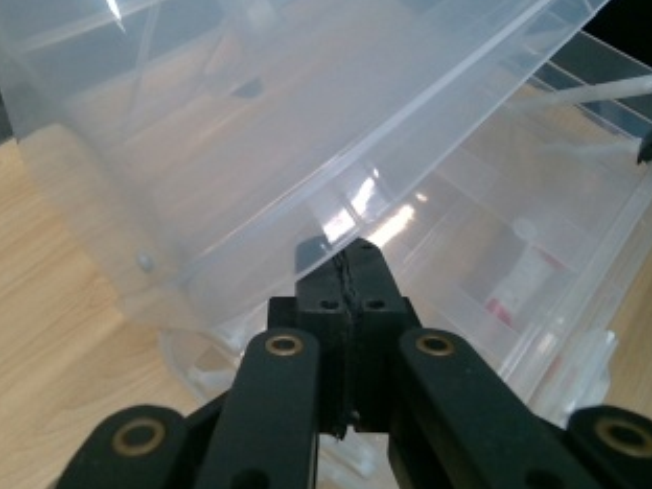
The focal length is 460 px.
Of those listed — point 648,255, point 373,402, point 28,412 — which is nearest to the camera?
point 373,402

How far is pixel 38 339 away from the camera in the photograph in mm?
308

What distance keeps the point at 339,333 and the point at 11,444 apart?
0.302m

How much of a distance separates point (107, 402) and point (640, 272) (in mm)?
458

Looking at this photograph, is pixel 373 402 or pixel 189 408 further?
pixel 189 408

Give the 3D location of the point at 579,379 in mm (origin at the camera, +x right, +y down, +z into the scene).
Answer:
(138, 74, 260)

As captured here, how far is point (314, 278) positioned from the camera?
9.4 centimetres

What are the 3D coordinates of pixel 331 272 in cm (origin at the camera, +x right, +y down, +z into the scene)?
(0.1, 0.6, 9.7)

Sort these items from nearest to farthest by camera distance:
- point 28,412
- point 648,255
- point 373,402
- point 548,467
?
point 548,467 < point 373,402 < point 28,412 < point 648,255

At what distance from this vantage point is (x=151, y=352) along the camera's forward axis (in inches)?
12.53

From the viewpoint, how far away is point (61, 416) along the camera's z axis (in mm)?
286

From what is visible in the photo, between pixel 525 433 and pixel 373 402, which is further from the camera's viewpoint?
pixel 373 402

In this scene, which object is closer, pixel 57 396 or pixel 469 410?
pixel 469 410

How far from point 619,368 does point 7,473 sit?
0.448 m

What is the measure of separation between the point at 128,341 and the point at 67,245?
0.324 feet

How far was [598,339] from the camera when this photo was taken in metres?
0.273

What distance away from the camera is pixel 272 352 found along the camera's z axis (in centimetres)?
7.2

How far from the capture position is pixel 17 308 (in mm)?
316

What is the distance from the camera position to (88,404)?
0.962 ft

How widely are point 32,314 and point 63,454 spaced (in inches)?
4.11

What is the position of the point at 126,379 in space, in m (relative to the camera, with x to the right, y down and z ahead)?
(-0.140, 0.095, 0.306)

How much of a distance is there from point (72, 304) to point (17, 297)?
41 mm

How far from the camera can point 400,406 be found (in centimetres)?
7.7
